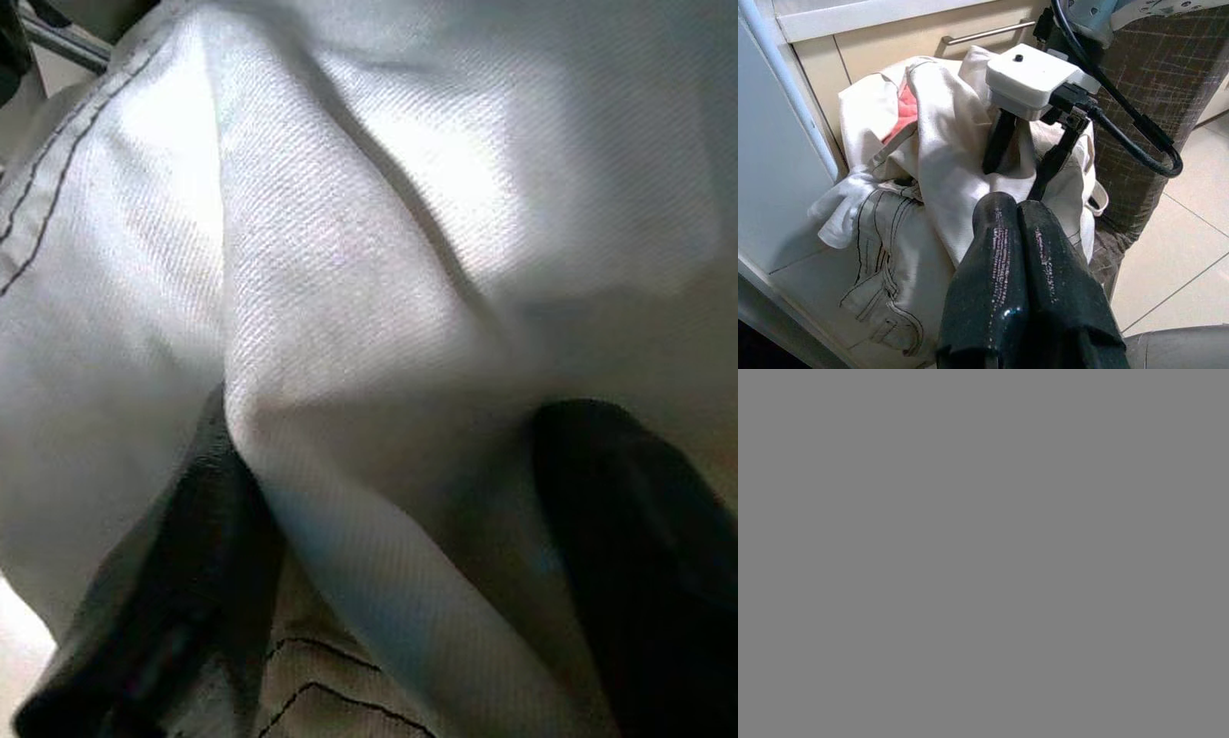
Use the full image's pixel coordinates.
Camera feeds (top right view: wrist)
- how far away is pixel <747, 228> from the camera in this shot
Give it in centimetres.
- 32.4 centimetres
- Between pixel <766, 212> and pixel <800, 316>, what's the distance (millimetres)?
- 186 millimetres
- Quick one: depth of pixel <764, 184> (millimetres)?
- 314 millimetres
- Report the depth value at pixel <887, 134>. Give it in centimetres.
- 38.5 centimetres
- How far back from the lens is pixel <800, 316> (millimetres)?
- 432 millimetres
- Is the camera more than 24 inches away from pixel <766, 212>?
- No
